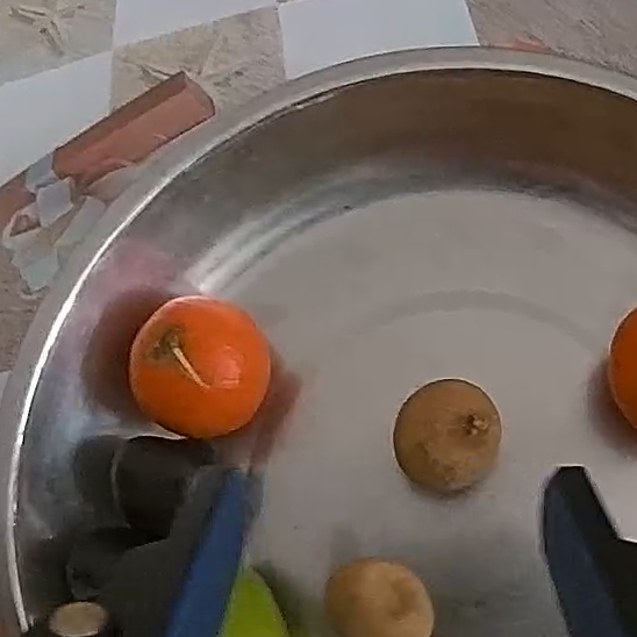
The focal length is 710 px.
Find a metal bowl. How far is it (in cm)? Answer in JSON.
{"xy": [458, 213], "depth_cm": 20.5}
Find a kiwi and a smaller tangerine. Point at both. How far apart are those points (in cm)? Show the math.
Kiwi: pixel (445, 438), depth ≈ 16.0 cm
Smaller tangerine: pixel (200, 365), depth ≈ 16.6 cm
Offset across the image ≈ 6.0 cm
Depth offset = 16.6 - 16.0 = 0.6 cm
Distance = √(offset across the image² + depth offset²) = √(6.0² + 0.6²) = 6.0 cm
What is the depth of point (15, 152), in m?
0.24
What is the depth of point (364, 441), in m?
0.19
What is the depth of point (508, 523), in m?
0.17
